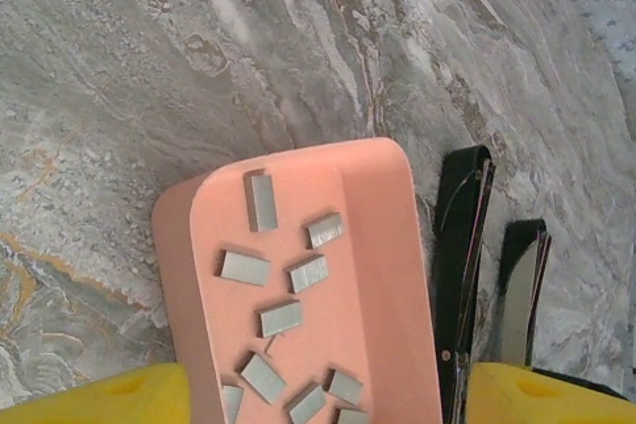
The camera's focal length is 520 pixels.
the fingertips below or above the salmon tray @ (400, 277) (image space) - below
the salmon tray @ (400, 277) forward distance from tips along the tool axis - 17 cm
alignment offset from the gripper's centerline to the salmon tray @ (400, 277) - 4 cm to the right, 9 cm down
